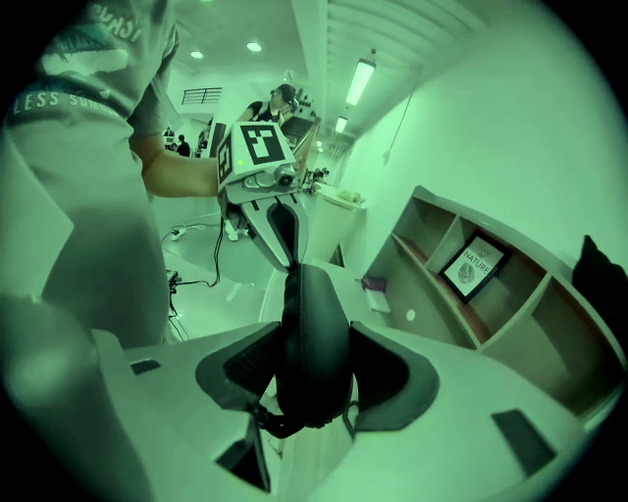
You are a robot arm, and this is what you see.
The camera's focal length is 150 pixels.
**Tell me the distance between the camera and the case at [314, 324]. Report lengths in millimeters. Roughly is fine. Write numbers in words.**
ninety-three millimetres

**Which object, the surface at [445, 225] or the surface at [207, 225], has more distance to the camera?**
the surface at [207, 225]

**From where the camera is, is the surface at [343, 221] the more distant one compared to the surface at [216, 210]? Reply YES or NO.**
NO

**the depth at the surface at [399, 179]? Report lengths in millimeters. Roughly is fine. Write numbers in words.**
nine hundred ninety-two millimetres

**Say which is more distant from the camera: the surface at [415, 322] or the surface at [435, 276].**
the surface at [415, 322]

